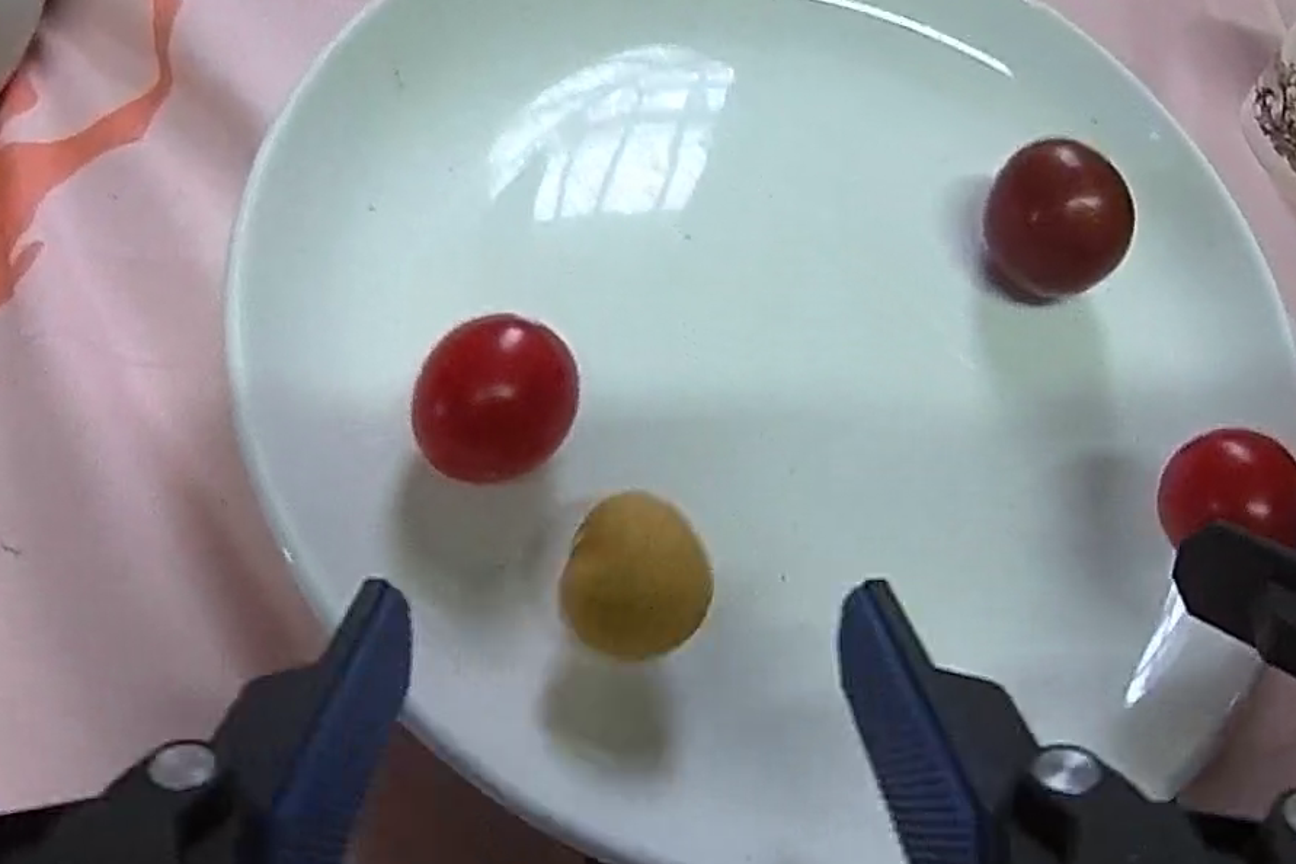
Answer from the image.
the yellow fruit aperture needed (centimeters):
2.5
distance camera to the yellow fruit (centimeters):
13.8
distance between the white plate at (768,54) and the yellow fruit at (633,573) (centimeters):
16.1
